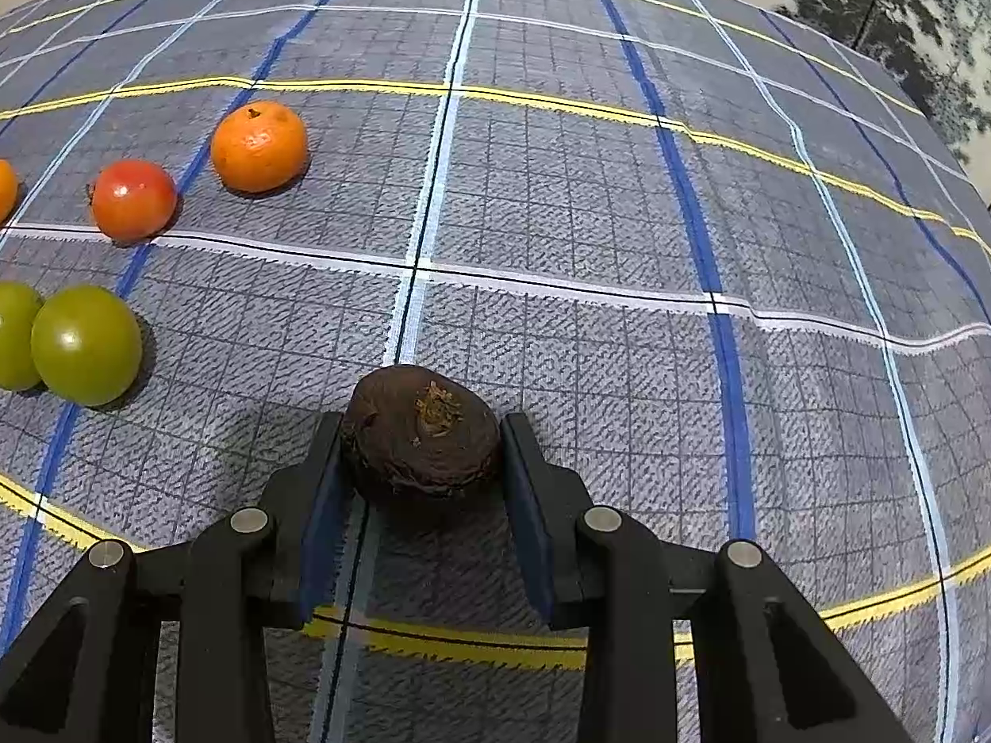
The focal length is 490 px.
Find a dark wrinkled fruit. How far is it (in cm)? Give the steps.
Position in the image: (424, 439)
Edge pixels: (342, 427), (500, 446)
Size in the image = √((500 - 342)² + (446 - 427)²) = 159 px
Real size ≈ 3.6 cm
Depth = focal length × real size / size in the image = 490 × 3.6 / 159 = 11.1 cm
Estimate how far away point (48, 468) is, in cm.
11.6
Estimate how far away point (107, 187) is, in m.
0.149
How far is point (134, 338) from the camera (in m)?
0.125
